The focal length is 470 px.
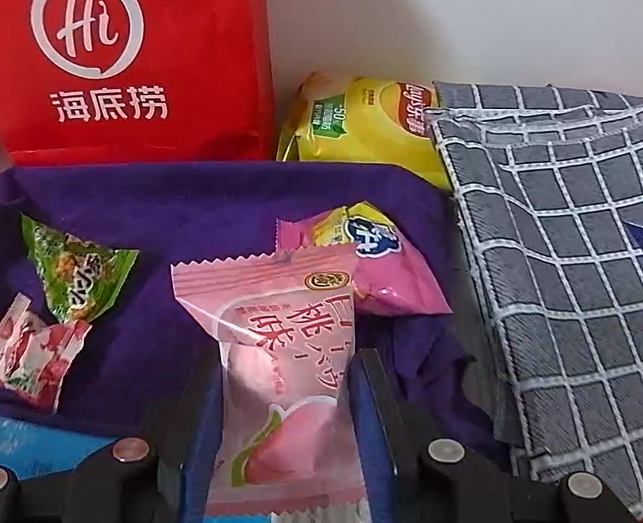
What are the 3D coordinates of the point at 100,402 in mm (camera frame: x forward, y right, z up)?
(250, -130, -86)

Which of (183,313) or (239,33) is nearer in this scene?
(239,33)

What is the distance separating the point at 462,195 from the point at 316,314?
20.2 cm

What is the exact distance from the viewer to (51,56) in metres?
0.26

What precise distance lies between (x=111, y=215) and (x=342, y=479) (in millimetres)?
302

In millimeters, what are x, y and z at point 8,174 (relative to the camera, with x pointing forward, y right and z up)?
(321, -257, 70)

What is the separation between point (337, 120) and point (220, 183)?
10.2cm

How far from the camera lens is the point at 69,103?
293 mm

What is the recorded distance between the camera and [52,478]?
0.07m

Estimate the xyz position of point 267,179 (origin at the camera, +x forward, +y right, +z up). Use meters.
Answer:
(0.337, -0.039, 0.059)

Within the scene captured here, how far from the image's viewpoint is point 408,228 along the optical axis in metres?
0.30

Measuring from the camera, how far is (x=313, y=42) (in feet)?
1.27

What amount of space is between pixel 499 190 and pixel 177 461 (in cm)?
27.4

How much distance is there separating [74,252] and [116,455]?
23.8cm

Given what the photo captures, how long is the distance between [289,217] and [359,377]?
0.792ft

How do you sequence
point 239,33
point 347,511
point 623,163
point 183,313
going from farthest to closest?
point 623,163 > point 183,313 > point 239,33 > point 347,511

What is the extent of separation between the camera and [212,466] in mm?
91

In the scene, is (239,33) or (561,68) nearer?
(239,33)

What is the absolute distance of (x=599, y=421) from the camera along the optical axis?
22.0cm

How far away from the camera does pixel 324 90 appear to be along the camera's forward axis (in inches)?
14.51

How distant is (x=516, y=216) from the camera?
0.29 m

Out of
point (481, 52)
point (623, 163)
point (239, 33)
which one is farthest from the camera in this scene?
point (481, 52)

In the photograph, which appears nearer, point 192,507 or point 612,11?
point 192,507
